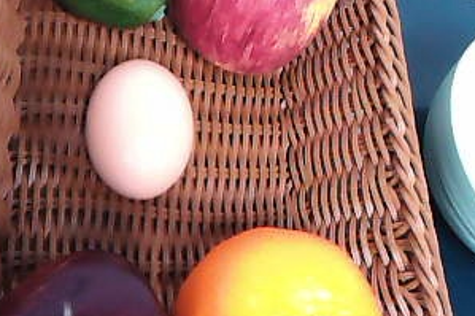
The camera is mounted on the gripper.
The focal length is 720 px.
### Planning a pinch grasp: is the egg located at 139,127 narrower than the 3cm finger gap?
no

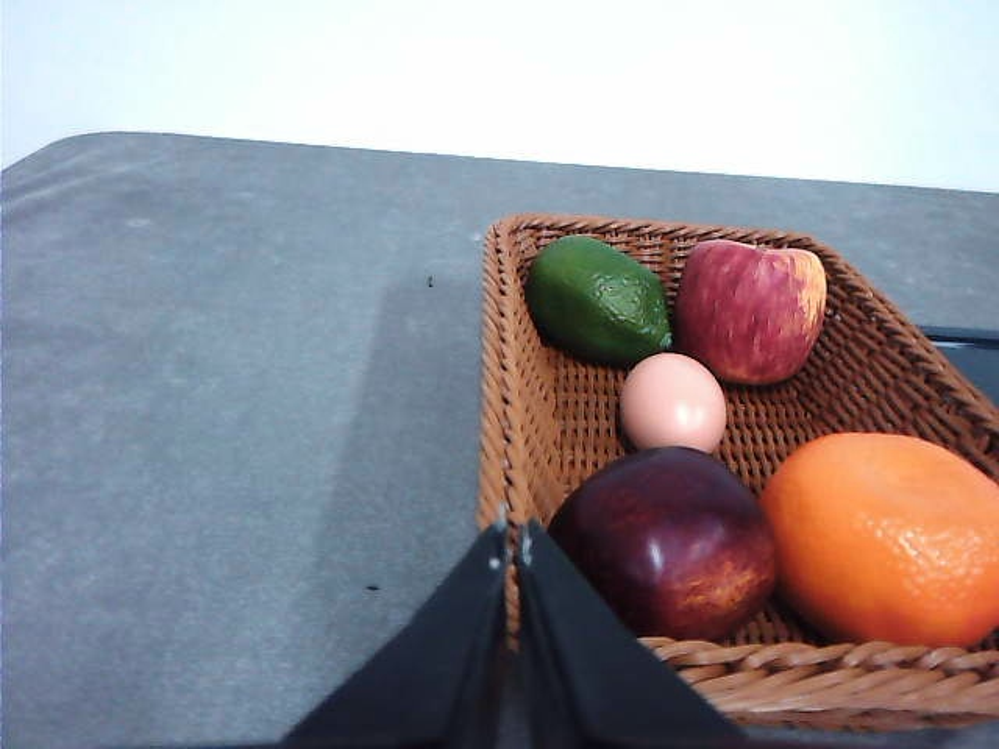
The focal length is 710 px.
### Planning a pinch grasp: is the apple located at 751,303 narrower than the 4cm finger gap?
no

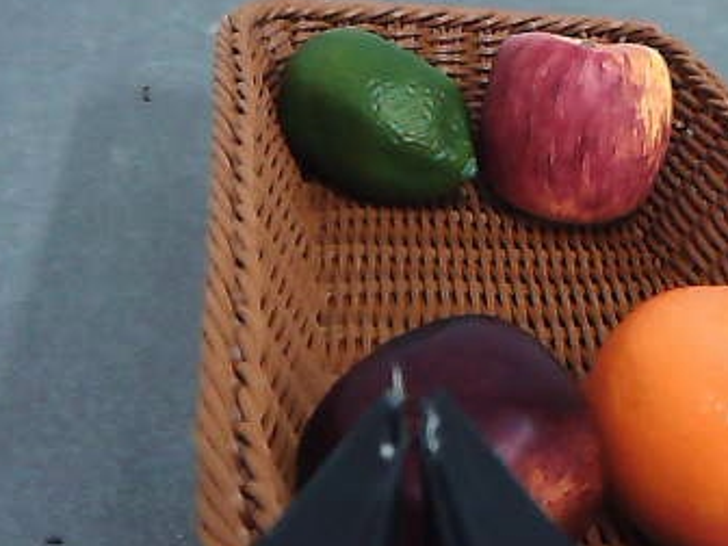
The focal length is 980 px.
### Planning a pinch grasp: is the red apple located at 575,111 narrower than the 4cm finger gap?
no

